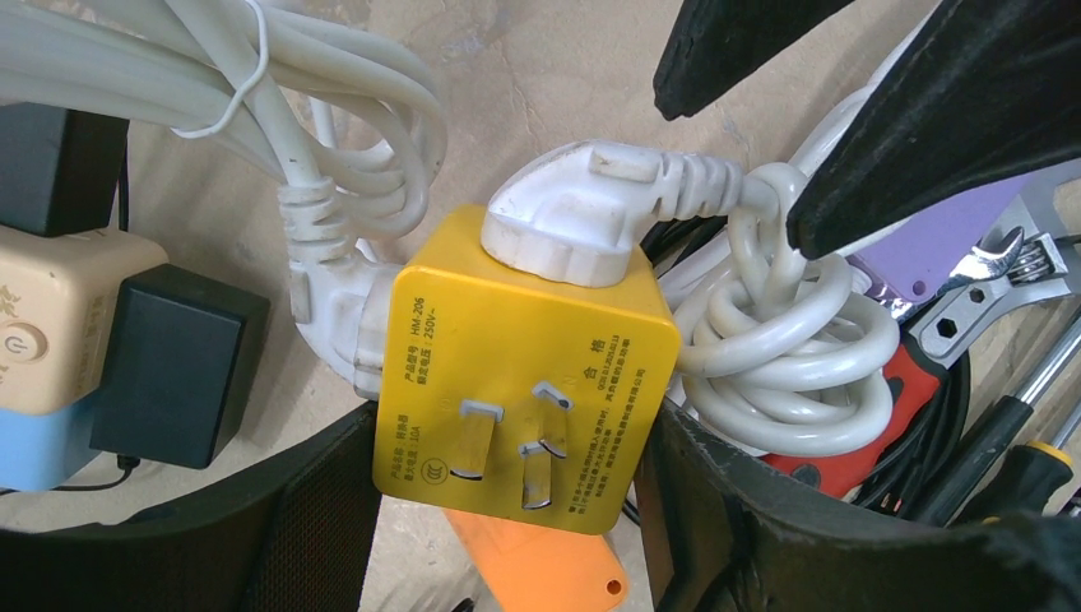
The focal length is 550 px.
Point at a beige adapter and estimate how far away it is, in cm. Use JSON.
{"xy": [65, 273], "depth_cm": 17.7}
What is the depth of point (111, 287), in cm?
19.2
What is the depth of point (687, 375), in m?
0.126
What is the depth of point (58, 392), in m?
0.186
